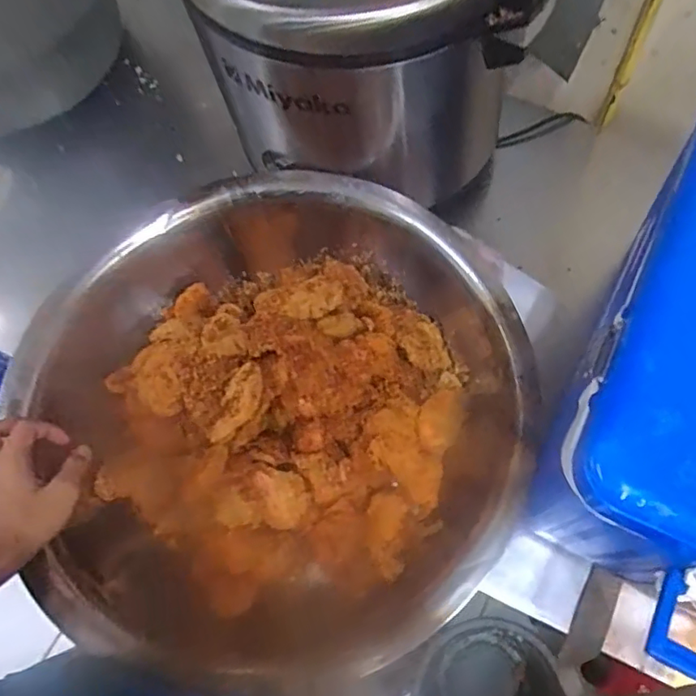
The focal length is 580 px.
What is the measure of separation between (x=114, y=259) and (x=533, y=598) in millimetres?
633

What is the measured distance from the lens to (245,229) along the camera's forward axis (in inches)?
30.14

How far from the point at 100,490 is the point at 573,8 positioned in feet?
3.07

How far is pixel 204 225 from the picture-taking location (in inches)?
29.64

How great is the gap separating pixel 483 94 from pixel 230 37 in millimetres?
274

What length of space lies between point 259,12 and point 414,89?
16.1 cm

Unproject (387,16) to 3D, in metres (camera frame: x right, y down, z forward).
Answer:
(0.038, -0.294, 0.526)

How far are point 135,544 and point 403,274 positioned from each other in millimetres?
468

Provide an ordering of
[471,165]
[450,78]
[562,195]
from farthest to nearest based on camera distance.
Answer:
[562,195] → [471,165] → [450,78]

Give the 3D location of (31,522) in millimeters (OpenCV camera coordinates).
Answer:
(-273, 155, 547)

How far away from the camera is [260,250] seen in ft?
2.57

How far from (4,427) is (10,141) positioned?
54.9 centimetres

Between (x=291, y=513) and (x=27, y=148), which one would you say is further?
(x=27, y=148)

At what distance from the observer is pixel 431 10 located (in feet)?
1.75

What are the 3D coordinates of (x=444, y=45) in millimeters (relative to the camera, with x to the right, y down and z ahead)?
(96, -292, 563)

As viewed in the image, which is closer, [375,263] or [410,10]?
[410,10]

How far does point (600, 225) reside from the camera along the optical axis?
3.289ft

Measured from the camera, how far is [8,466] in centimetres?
58.4

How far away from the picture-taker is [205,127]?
1022mm

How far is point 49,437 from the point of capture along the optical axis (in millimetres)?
630

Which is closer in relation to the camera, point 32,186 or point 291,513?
point 291,513

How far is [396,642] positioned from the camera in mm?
507

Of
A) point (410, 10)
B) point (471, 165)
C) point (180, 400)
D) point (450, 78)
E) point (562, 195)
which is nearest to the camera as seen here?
point (410, 10)
